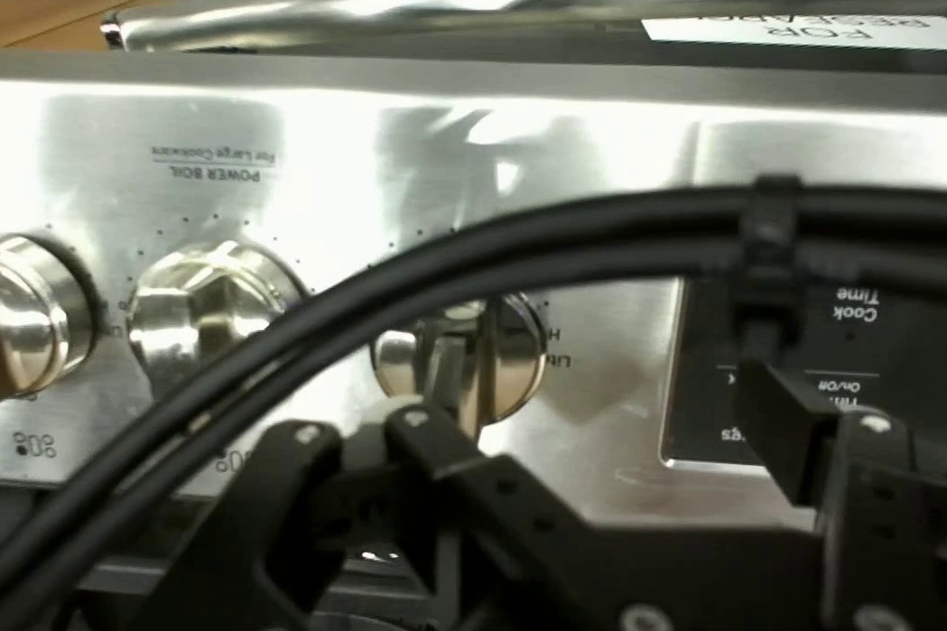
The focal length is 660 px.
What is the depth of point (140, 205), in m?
0.191
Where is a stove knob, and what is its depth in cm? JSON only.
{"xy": [212, 293], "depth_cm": 17.5}
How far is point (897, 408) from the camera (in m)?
0.194
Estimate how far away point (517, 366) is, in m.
0.180
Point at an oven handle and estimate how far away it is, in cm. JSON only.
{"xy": [268, 20], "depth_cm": 27.4}
